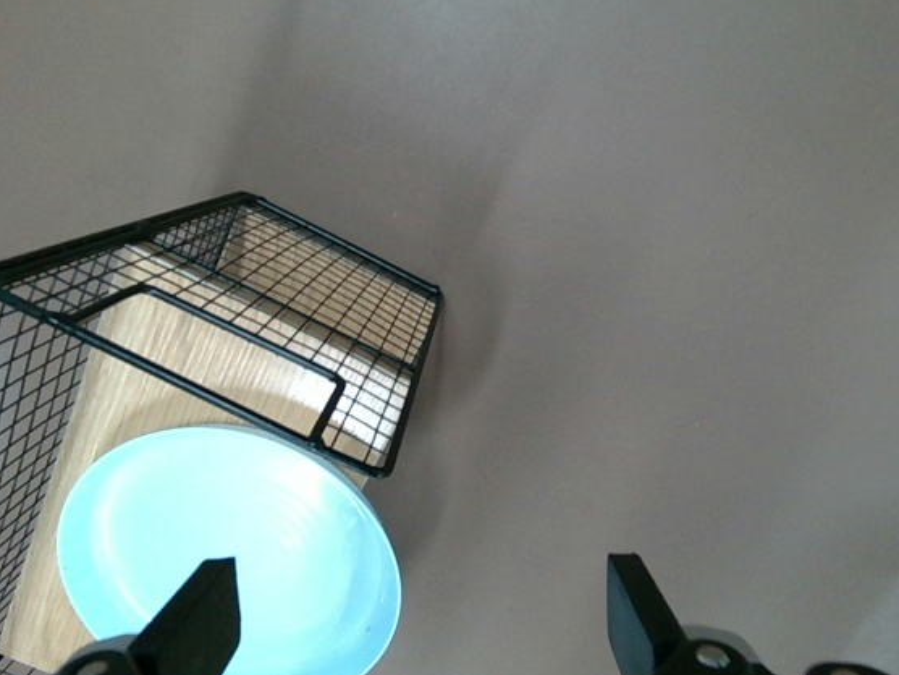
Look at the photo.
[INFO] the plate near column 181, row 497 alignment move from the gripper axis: Left by 5 inches, down by 2 inches.
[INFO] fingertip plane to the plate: 7 inches.
